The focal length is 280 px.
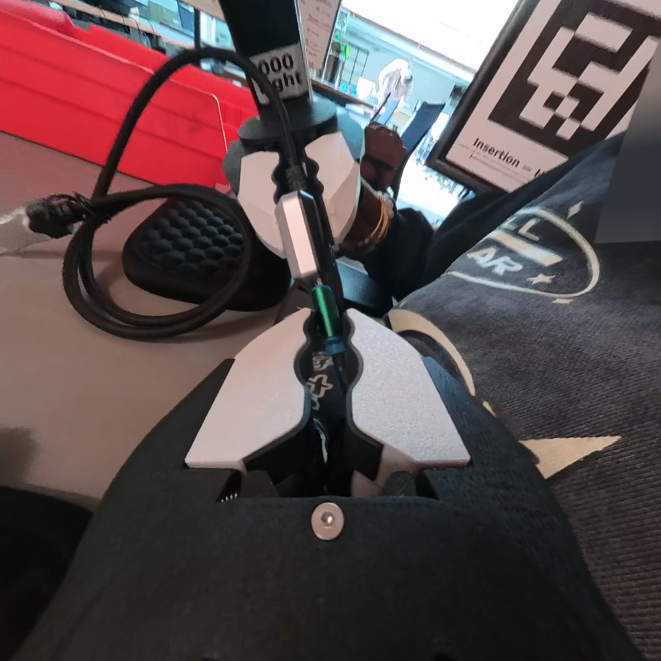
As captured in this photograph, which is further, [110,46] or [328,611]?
[110,46]

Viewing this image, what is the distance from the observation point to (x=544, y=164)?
40.6cm

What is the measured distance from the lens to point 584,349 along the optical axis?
3.66 inches

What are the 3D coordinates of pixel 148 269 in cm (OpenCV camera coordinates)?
(-12.4, -4.2, 19.0)

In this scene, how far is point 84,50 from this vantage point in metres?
0.240

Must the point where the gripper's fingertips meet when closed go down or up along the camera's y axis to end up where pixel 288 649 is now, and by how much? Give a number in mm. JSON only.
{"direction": "down", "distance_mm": 52}

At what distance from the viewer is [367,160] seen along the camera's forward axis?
1821 mm

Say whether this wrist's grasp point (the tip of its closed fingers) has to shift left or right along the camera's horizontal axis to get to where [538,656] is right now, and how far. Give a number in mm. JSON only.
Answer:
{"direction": "right", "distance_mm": 28}

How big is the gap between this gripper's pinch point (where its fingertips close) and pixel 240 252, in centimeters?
13.2

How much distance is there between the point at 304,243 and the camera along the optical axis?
12.2cm

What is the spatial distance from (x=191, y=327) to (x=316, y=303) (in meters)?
0.089

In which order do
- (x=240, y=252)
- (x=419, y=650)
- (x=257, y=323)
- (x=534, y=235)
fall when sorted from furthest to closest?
(x=240, y=252) → (x=257, y=323) → (x=534, y=235) → (x=419, y=650)

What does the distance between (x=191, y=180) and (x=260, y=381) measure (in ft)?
1.065

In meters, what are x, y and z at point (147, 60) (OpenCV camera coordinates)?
(-0.257, -0.380, 0.391)

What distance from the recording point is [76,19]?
1693 mm

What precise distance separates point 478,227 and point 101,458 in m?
0.324

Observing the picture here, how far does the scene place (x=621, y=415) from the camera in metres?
0.075

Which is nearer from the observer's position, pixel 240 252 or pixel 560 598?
pixel 560 598

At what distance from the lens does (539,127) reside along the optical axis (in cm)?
39.6

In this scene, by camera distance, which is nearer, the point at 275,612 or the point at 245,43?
the point at 275,612

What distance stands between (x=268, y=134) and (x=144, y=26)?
3.160 meters

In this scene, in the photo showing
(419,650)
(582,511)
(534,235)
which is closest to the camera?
(419,650)

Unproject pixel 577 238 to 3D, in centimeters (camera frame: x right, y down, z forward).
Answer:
(12.1, -4.5, 13.5)

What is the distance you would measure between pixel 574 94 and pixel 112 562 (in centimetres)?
60.5

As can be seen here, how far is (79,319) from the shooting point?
162 millimetres

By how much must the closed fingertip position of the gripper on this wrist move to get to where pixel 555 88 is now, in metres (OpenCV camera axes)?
(0.307, -0.320, 0.235)

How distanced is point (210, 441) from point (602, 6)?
62.4 centimetres
